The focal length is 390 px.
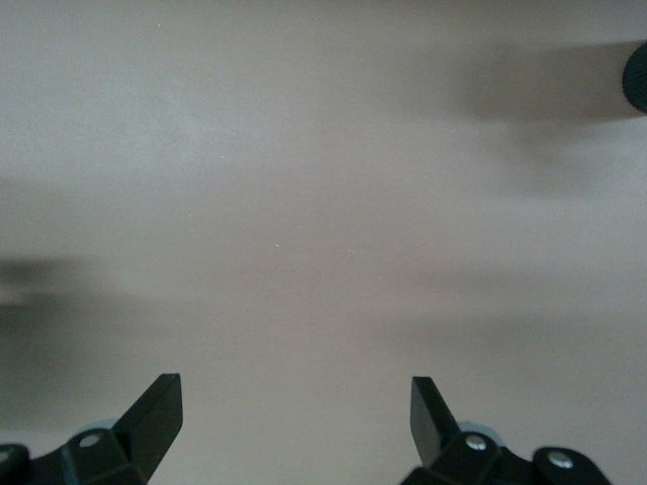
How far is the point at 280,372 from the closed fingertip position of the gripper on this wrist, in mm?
449

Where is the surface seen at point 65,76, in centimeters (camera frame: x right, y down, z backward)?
(-35.6, -22.9, -52.8)

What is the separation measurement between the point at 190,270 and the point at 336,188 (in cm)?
24.1

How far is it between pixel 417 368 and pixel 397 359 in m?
0.03

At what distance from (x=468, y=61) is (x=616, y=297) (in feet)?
1.29

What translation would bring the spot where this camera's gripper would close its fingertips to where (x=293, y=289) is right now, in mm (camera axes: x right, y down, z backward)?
(-36, 6, -404)

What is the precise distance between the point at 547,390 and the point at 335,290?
354 mm

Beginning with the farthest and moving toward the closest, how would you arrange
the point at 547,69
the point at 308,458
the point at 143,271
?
1. the point at 308,458
2. the point at 143,271
3. the point at 547,69

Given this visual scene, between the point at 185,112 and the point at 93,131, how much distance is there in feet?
0.44

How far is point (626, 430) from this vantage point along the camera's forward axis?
589 millimetres

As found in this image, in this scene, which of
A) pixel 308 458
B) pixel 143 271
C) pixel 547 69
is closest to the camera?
pixel 547 69

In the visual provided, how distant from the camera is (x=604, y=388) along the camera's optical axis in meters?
0.58

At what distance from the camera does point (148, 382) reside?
0.60 metres

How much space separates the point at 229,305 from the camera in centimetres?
57.4

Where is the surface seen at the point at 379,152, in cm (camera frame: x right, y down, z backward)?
(7.3, -12.5, -53.3)

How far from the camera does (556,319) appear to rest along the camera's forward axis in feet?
1.85

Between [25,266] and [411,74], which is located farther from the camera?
[25,266]

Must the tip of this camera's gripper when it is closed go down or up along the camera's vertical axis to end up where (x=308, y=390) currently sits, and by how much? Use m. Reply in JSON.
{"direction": "down", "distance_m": 0.163}

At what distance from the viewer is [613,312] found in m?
0.56

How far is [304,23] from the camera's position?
1.671 ft

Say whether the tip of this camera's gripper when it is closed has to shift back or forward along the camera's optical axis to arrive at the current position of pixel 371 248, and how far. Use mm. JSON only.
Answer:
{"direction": "forward", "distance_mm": 391}

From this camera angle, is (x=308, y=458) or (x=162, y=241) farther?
(x=308, y=458)

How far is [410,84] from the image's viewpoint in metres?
0.52

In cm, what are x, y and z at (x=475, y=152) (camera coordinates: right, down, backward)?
(20.3, -12.5, -52.9)

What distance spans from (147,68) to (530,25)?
50.8 cm

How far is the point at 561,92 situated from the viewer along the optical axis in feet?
1.69

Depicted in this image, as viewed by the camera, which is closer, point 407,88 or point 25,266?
point 407,88
